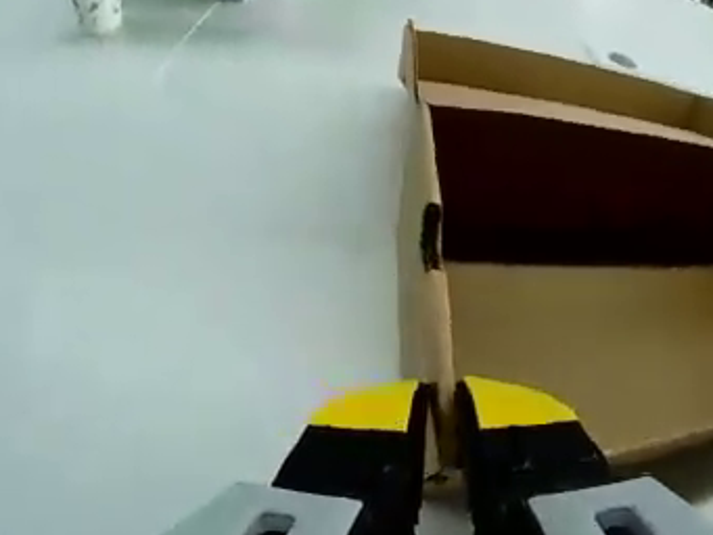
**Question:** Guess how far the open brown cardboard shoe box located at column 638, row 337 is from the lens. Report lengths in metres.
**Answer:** Close to 0.216 metres.

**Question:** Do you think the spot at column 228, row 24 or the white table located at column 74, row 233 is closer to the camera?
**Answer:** The white table located at column 74, row 233 is closest.

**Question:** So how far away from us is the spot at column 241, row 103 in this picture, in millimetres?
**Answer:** I'd say 321 millimetres.

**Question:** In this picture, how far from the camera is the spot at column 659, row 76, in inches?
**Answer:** The spot at column 659, row 76 sits about 16.3 inches away.

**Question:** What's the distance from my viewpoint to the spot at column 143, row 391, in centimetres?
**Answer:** Roughly 19.5 centimetres.

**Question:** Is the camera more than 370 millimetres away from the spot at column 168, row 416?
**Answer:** nope

